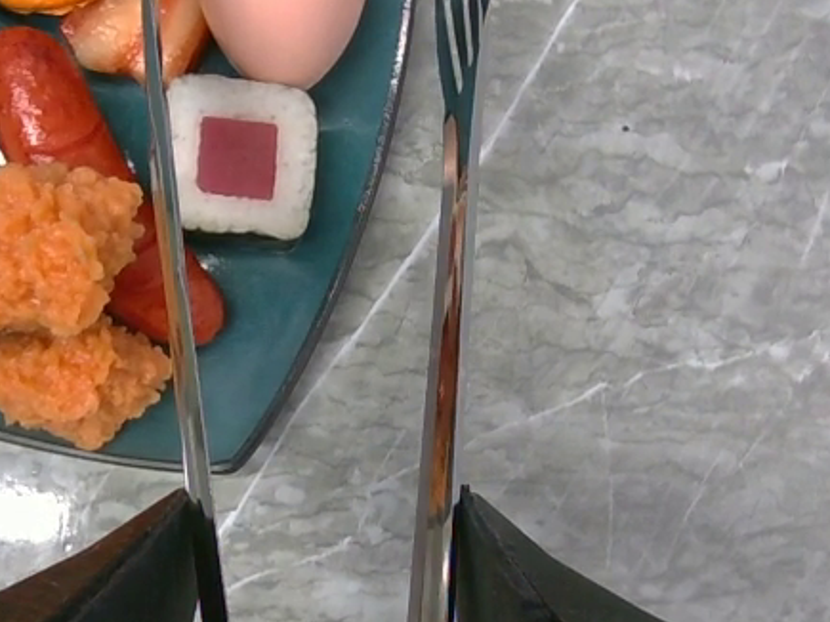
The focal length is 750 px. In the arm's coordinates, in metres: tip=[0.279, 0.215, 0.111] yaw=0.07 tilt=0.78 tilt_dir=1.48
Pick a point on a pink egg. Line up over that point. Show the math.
Pink egg: pixel (281, 18)
Going straight down, the gripper lands at: (291, 438)
Error right in the image ≈ -0.005 m
Error up in the image ≈ 0.115 m
Image right, in the arm's axes = (cos(yaw), sin(yaw)) = (cos(0.07), sin(0.07)) = (0.998, 0.070)
Image up, in the arm's axes = (-sin(yaw), cos(yaw)) = (-0.070, 0.998)
Move = error right × image right + error up × image up = -0.005 × (0.998, 0.070) + 0.115 × (-0.070, 0.998) = (-0.013, 0.114) m
Target = tip + move = (0.279, 0.215) + (-0.013, 0.114) = (0.266, 0.329) m
Distance to move = √((-0.013)² + 0.114²) = 0.115 m
Lined up to begin with (within 0.02 m)? 0.115 ≥ 0.02, so no
